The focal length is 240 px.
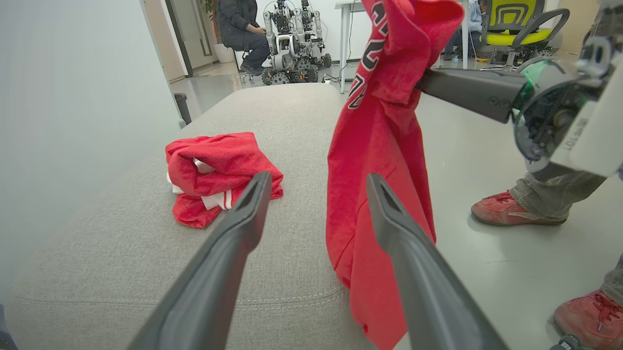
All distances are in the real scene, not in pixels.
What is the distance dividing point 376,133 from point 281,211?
8.25 inches

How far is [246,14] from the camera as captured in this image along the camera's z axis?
2.64m

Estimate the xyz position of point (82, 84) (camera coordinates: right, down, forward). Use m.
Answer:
(-0.716, -0.263, 0.711)

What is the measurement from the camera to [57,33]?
2.070ft

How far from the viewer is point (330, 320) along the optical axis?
0.26m

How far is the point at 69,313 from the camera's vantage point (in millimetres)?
275

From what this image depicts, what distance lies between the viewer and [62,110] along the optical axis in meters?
0.65

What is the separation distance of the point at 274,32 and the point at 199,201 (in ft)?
8.82

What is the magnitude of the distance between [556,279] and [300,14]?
3055 mm

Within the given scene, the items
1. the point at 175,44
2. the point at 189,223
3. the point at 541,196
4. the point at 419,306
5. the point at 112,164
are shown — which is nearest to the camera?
the point at 419,306

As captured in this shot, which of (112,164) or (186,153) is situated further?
(112,164)

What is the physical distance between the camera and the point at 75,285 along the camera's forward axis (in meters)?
0.29

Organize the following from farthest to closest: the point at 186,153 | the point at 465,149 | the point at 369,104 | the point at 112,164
1. the point at 465,149
2. the point at 112,164
3. the point at 186,153
4. the point at 369,104

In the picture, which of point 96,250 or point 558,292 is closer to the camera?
point 96,250

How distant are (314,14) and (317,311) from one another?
343.7cm

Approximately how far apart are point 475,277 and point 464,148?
2.488 ft

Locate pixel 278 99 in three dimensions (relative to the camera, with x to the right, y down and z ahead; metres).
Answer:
(-0.118, -0.243, 0.851)

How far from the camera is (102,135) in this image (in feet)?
2.55

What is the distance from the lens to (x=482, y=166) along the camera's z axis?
40.64 inches

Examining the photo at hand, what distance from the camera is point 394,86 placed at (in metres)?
0.15

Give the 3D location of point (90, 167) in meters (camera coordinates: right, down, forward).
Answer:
(-0.702, -0.002, 0.729)

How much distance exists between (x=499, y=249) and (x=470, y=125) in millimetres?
965

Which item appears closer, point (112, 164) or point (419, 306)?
point (419, 306)
